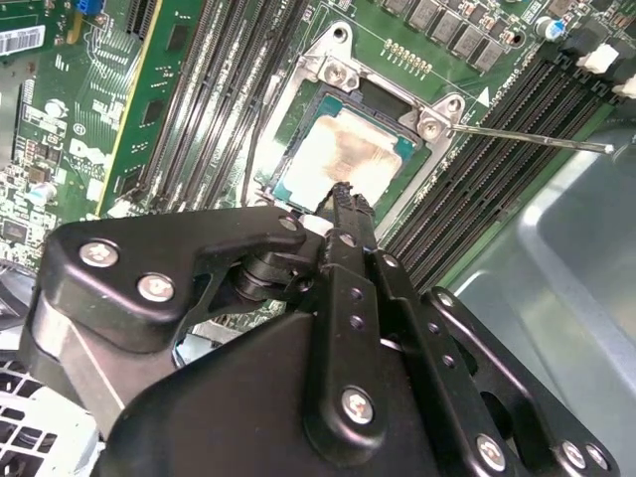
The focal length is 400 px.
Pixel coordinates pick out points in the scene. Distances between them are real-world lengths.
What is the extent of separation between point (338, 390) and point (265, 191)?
0.134m

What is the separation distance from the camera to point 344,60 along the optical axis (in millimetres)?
155

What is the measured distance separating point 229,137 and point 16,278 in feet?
0.564

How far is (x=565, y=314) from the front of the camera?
0.503 feet

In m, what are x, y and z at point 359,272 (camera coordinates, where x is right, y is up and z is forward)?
(0.012, -0.010, 0.109)

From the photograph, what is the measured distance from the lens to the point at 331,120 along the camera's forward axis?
0.163m

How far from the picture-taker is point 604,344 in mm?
136

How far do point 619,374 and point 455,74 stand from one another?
12.3 cm

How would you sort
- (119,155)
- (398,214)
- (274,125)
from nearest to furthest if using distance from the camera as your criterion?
(119,155) → (274,125) → (398,214)

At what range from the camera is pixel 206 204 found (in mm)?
191

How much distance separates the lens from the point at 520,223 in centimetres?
19.4

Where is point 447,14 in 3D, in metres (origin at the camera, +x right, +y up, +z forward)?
(0.047, 0.080, 0.141)

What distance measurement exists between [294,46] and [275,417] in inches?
5.44

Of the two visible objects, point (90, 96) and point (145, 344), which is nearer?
point (145, 344)

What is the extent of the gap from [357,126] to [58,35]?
0.112 metres

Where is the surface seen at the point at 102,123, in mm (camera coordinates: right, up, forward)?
(-93, 50, 171)

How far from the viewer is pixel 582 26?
145 millimetres

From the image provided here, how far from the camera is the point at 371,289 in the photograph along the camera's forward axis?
9.7 centimetres

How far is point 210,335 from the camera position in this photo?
24.4 centimetres

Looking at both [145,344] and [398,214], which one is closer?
[145,344]

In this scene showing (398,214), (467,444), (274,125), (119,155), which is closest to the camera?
(467,444)

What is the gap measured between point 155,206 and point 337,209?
9.1cm

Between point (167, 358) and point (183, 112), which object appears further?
point (183, 112)
